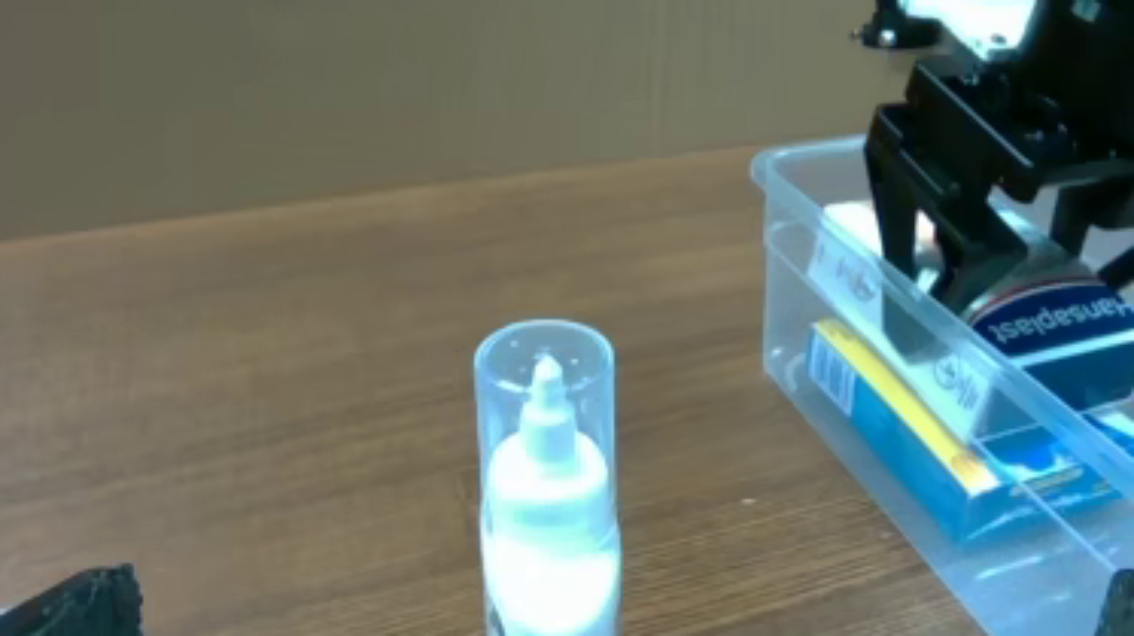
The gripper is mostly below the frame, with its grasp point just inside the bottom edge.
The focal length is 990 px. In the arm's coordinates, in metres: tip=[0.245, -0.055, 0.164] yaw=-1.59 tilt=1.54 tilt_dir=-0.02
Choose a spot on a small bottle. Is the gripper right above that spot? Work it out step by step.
Small bottle: at (545, 506)
Where the gripper would land: below the image
Gap right in the image ≈ -0.013 m
Gap up in the image ≈ 0.077 m
Image right, in the arm's axes = (cos(yaw), sin(yaw)) = (cos(-1.59), sin(-1.59)) = (-0.019, -1.000)
Image up, in the arm's axes = (-sin(yaw), cos(yaw)) = (1.000, -0.019)
Move = gap right · image right + gap up · image up = -0.013 · (-0.019, -1.000) + 0.077 · (1.000, -0.019) = (0.077, 0.012) m
Goal = tip + move = (0.245, -0.055) + (0.077, 0.012) = (0.322, -0.043) m
Distance to move = √(0.077² + 0.012²) = 0.078 m
Lined up (within 0.02 m)? 0.078 ≥ 0.02, so no
